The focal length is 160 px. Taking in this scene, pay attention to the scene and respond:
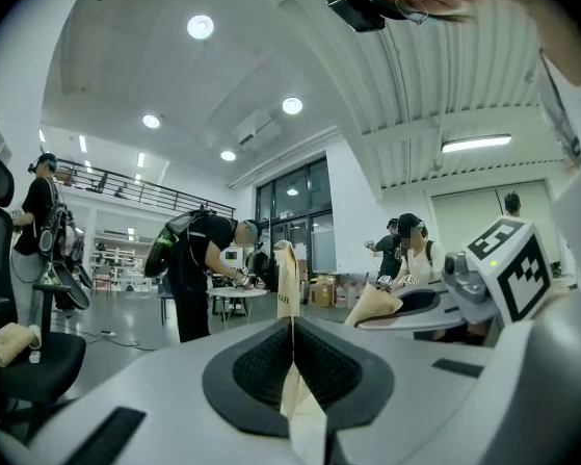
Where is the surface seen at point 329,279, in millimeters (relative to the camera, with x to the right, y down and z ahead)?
(822, 968, 3110)

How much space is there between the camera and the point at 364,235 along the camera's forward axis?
122.78 inches

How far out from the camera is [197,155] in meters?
4.569

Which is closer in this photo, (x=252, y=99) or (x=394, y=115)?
(x=394, y=115)

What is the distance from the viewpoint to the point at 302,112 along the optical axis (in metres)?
3.458

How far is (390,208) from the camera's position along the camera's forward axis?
114.54 inches

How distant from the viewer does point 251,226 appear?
48.31 inches

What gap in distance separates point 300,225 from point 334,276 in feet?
5.756

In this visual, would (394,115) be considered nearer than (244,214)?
Yes

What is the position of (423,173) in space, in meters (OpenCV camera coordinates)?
(2.425, -1.108, 2.284)

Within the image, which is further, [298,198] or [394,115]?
[298,198]

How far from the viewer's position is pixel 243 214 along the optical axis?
5294 mm

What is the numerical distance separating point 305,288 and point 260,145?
13.553ft

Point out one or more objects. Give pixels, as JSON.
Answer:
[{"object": "black chair", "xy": [56, 369]}]

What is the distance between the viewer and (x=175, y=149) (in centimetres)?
398.8

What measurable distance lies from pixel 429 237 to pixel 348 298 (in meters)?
1.928

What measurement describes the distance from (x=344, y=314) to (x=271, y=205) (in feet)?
12.454

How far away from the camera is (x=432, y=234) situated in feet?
7.717
